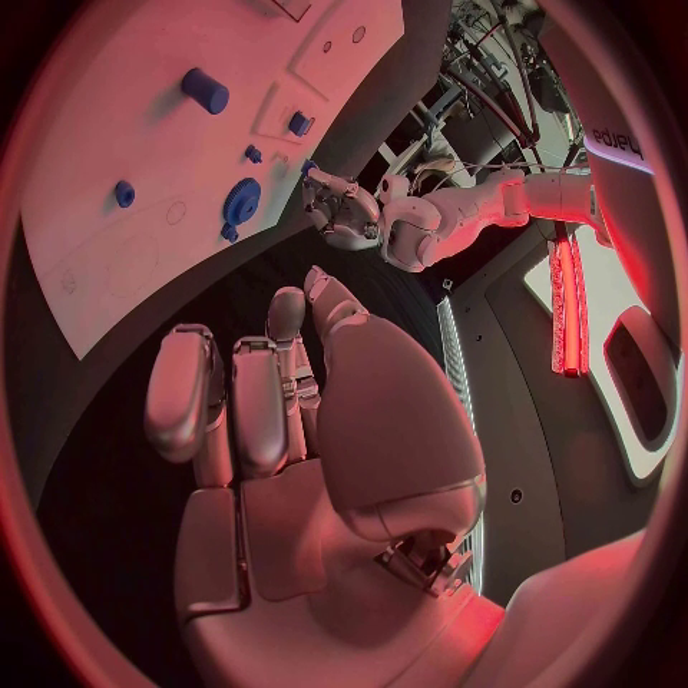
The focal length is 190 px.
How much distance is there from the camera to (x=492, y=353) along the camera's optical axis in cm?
161.0

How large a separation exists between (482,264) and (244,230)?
3.258 metres

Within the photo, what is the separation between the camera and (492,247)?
7.294 ft

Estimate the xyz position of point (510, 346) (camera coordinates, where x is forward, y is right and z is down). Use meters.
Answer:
(1.448, 1.684, 0.015)

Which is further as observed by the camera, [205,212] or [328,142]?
[328,142]

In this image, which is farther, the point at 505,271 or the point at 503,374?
the point at 505,271

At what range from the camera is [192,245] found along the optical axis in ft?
0.658

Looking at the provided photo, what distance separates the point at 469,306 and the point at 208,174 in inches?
111.21

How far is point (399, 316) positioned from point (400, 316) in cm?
3.5

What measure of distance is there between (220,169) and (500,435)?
6.264 ft

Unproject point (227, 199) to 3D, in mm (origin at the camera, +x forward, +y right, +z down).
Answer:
(201, -145, -151)

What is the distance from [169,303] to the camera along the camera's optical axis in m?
0.234

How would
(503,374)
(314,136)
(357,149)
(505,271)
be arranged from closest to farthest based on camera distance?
(314,136) → (357,149) → (503,374) → (505,271)

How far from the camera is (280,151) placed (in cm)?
21.7

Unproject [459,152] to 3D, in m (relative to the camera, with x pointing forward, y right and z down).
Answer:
(0.980, 0.880, -1.118)

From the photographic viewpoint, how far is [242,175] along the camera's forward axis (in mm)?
195

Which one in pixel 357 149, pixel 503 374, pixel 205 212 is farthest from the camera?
pixel 503 374

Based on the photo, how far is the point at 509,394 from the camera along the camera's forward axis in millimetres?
1259

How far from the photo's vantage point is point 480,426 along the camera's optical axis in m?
1.358

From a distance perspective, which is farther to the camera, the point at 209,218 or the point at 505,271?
the point at 505,271

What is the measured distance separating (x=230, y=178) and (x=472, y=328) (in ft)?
8.255

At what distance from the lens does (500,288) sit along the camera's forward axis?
6.165 ft

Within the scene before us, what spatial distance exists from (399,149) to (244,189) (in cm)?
181.3
